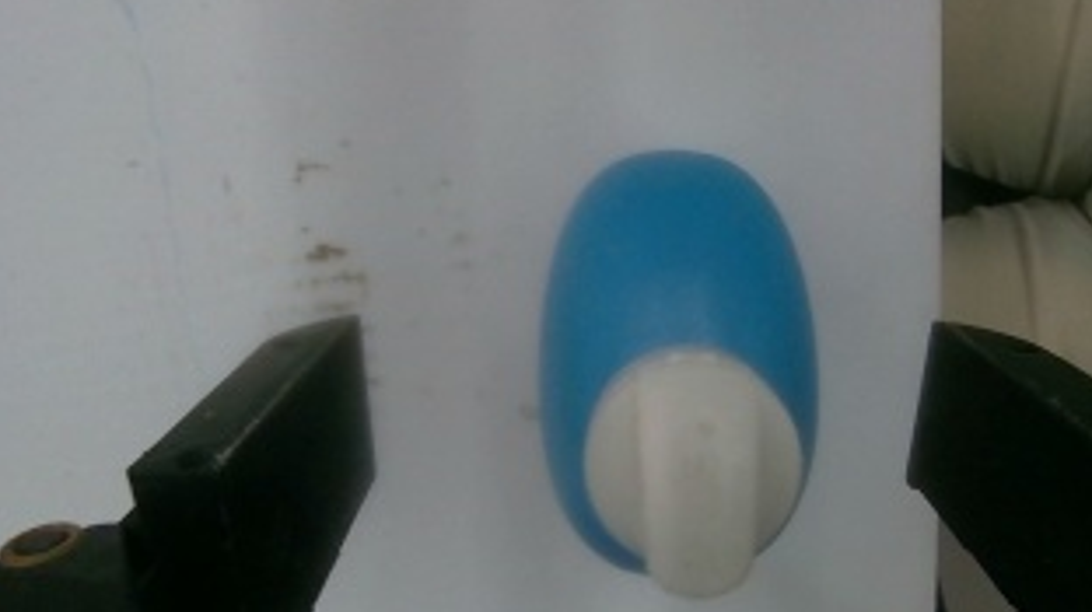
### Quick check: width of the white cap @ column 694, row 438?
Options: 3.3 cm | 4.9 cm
3.3 cm

